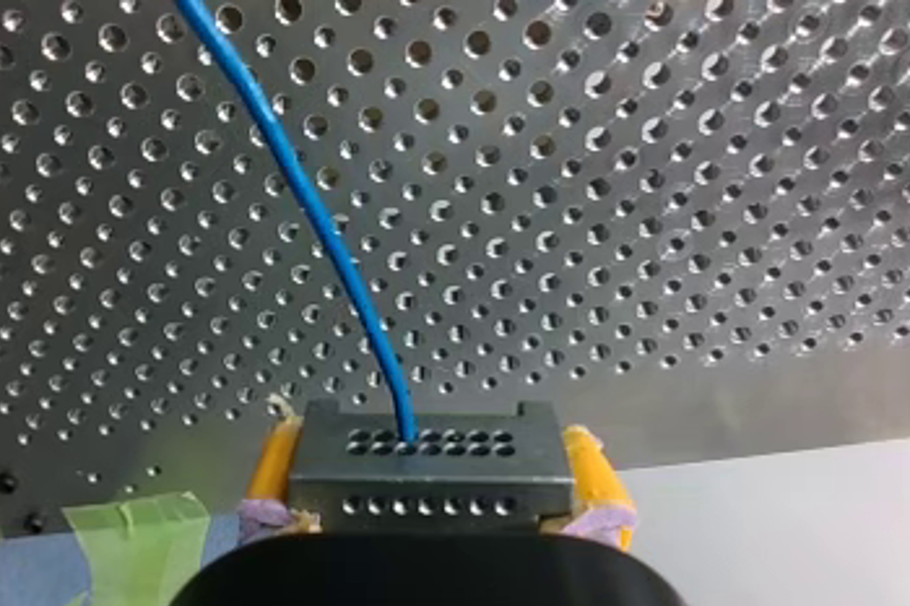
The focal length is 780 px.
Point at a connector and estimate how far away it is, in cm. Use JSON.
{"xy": [427, 459], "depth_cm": 11.5}
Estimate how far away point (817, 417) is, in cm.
37.3
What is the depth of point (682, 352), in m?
0.35
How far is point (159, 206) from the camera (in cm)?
30.0
